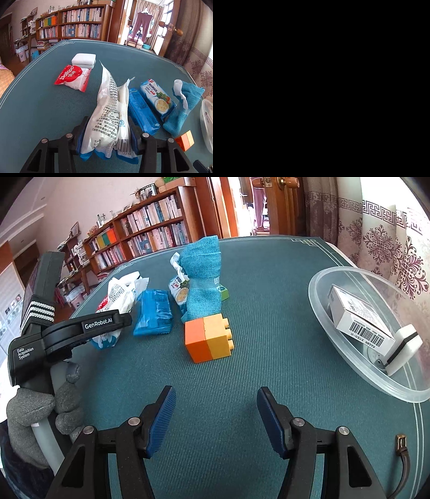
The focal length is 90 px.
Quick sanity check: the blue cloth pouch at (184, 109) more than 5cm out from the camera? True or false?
True

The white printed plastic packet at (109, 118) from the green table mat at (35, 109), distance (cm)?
15.4

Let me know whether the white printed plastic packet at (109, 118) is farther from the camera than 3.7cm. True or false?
True

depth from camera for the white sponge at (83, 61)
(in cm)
22.1

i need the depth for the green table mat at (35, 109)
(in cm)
13.2

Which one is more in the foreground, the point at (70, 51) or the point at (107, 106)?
point at (107, 106)

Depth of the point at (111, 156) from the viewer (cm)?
9.6

